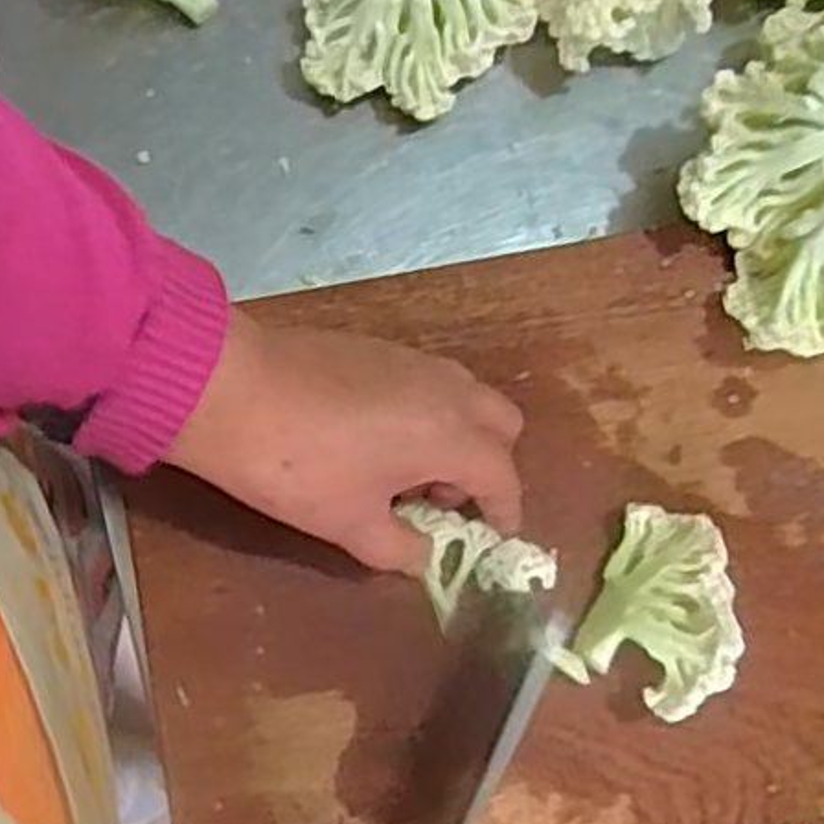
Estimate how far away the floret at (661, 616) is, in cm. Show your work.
Edge pixels: (718, 527), (645, 705)
Physical size ≈ 7.7 cm
Apparent size = sqrt((718 - 645)^2 + (705 - 527)^2) = 192 px
Focal length ≈ 1190 px
Depth = focal length * physical size / apparent size = 1190 * 7.7 / 192 = 47.7 cm
